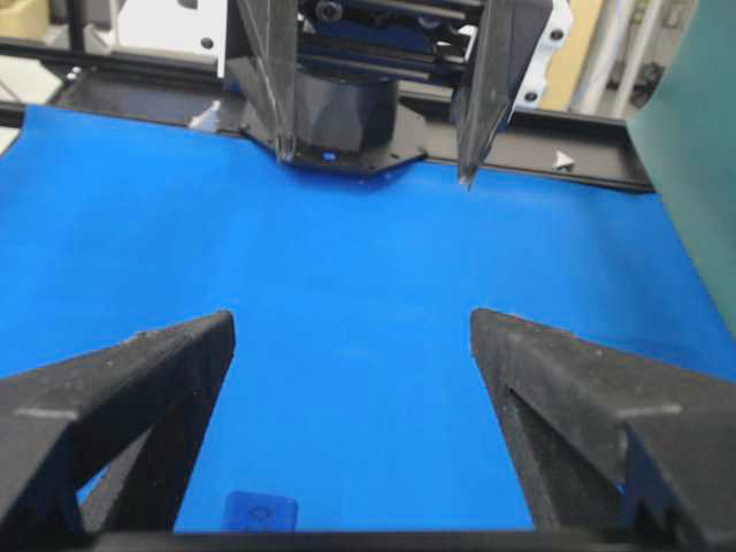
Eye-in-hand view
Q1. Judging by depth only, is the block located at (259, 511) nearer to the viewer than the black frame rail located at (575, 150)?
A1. Yep.

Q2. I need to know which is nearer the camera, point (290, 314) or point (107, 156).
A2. Point (290, 314).

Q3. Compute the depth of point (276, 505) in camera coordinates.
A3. 16.8 inches.

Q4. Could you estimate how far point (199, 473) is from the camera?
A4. 18.1 inches.

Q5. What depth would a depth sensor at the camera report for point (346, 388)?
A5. 21.0 inches.

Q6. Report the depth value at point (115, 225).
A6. 24.8 inches.

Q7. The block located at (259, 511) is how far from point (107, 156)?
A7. 16.4 inches.

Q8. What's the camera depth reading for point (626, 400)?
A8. 3.6 inches.

